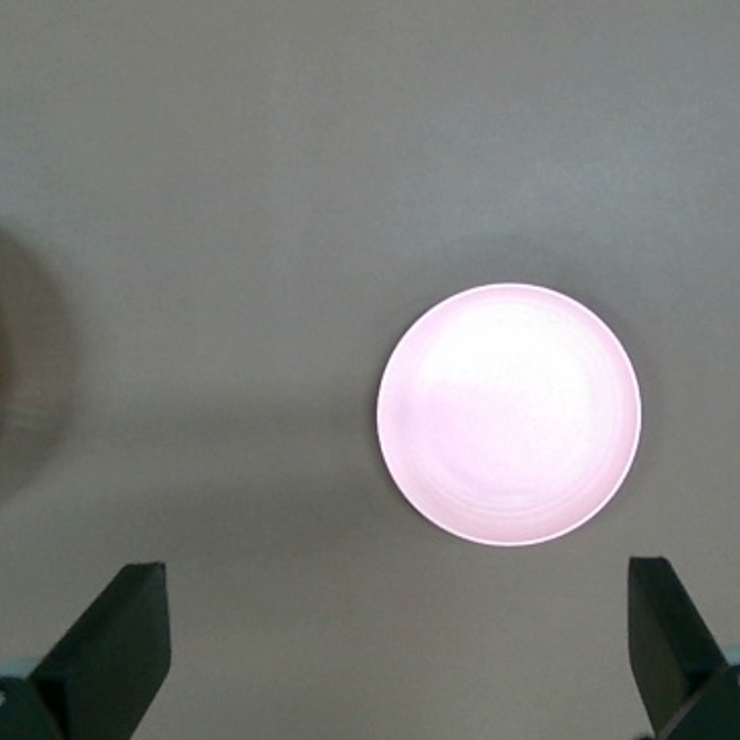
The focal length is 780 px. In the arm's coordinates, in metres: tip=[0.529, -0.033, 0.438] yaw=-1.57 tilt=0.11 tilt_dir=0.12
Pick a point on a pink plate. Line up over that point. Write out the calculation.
Pink plate: at (509, 412)
Spot straight below the gripper: (439, 365)
Offset right in the image ≈ 0.053 m
Offset up in the image ≈ -0.037 m
Image right, in the arm's axes = (cos(yaw), sin(yaw)) = (cos(-1.57), sin(-1.57)) = (0.001, -1.000)
Image up, in the arm's axes = (-sin(yaw), cos(yaw)) = (1.000, 0.001)
Move = offset right × image right + offset up × image up = 0.053 × (0.001, -1.000) + (-0.037) × (1.000, 0.001) = (-0.037, -0.053) m
New position = tip + move = (0.529, -0.033) + (-0.037, -0.053) = (0.492, -0.086) m
Distance to move = √((-0.037)² + (-0.053)²) = 0.065 m
Lined up before moving (within 0.02 m)? 0.065 ≥ 0.02, so no
